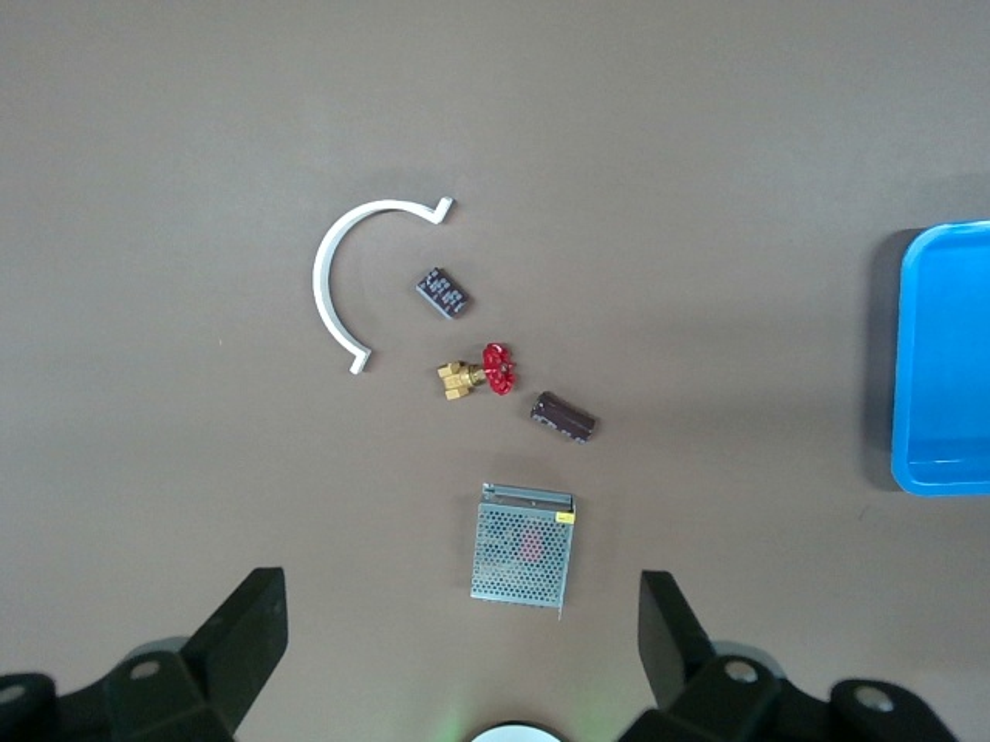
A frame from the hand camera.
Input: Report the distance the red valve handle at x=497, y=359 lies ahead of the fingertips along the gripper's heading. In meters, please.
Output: About 0.424 meters
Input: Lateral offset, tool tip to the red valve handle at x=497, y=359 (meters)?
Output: 0.007 meters to the right
